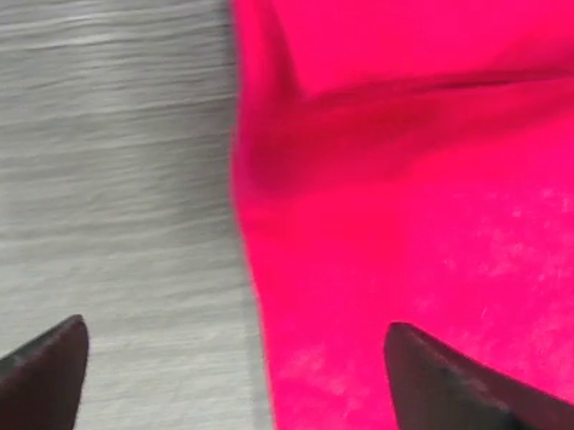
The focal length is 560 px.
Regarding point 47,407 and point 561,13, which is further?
point 561,13

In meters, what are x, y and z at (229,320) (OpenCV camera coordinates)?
(-0.023, 0.041, 0.214)

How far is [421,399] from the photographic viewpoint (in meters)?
0.12

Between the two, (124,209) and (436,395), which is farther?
(124,209)

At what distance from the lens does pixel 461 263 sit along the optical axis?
8.14 inches

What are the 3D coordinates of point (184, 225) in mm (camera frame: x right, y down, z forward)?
(-38, 4, 206)

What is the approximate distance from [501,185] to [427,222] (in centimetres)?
2.9

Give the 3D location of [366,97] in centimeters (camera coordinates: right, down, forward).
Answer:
(2.7, -3.9, 19.6)

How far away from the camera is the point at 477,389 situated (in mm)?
100

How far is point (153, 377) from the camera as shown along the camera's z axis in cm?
21.6

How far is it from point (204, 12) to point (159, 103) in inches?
1.33

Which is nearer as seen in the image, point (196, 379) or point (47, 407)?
point (47, 407)

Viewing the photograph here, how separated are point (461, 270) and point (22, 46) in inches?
6.80

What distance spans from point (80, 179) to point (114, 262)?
0.107 feet

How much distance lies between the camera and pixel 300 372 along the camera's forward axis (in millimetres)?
208

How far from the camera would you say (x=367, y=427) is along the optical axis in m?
0.21

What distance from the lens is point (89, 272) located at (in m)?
0.21

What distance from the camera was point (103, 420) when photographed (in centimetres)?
21.8

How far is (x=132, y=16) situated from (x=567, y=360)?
0.20 meters

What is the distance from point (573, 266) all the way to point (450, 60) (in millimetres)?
88

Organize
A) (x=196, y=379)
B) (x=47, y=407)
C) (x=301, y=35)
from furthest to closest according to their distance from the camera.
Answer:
(x=196, y=379)
(x=301, y=35)
(x=47, y=407)

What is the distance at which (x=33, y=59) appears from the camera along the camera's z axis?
0.625ft

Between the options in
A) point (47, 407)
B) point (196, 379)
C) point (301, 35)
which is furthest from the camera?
point (196, 379)
